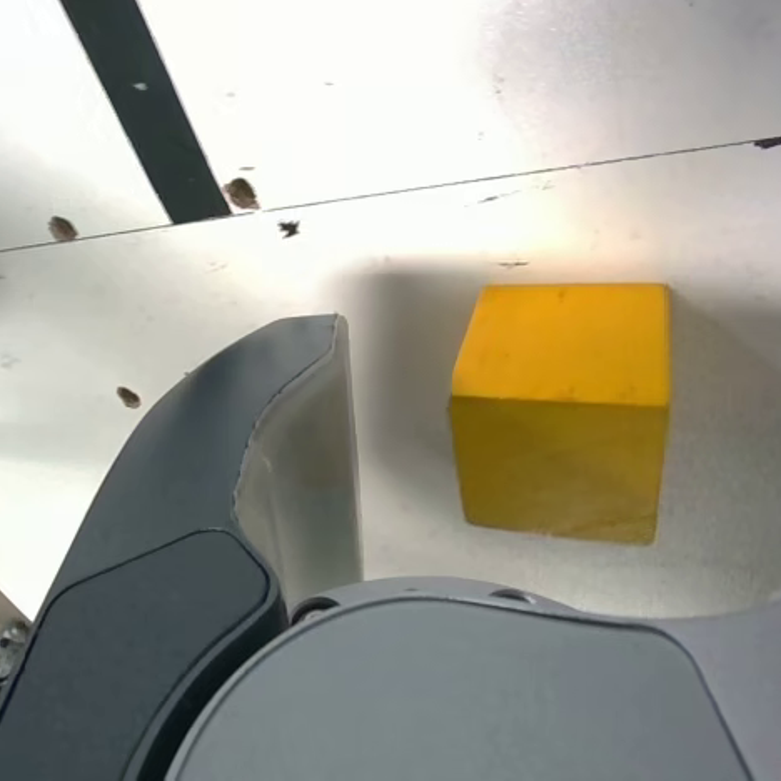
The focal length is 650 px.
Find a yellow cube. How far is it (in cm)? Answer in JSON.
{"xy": [563, 387], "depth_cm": 12.1}
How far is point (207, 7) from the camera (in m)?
0.135
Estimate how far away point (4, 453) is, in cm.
30.1
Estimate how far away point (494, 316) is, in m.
0.144
